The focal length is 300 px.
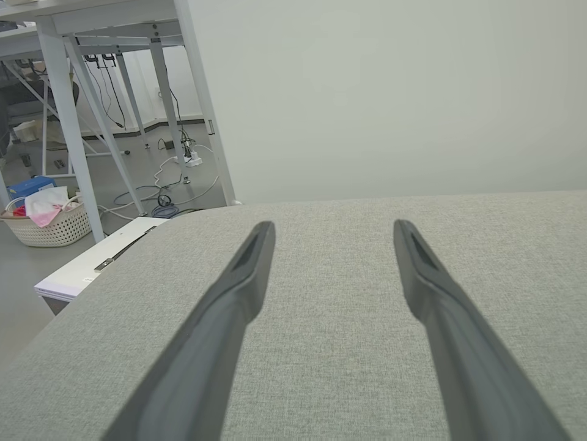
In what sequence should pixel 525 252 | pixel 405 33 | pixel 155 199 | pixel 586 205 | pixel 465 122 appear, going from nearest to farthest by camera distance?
1. pixel 525 252
2. pixel 586 205
3. pixel 405 33
4. pixel 465 122
5. pixel 155 199

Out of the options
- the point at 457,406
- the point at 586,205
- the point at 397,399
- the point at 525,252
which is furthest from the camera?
the point at 586,205

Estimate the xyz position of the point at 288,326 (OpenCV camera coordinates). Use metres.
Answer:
(-0.004, 0.096, 0.275)

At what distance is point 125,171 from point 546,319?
148.1cm

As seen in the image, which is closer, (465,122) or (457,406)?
(457,406)

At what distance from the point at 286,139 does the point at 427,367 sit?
58.1cm

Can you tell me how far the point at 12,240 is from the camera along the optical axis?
1433 millimetres

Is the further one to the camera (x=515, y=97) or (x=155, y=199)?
(x=155, y=199)

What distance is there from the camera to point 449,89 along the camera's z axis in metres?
0.575

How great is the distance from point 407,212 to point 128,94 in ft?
8.486

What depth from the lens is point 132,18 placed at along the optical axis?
764 mm

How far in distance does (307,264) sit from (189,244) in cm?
18.6

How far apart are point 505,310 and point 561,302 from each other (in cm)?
5.2

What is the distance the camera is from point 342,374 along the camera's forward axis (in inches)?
8.96

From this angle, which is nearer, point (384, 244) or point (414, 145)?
point (384, 244)

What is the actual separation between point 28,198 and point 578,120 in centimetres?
183.8

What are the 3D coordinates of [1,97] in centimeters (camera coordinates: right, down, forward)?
(-181.0, -76.3, 188.5)

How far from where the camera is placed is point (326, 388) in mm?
222

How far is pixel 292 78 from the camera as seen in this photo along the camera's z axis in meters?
0.625

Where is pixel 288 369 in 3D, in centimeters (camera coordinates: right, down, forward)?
(-0.3, 11.8, 24.1)

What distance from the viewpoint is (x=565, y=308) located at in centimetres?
23.3

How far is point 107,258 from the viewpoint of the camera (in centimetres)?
81.0

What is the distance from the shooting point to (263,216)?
0.473m
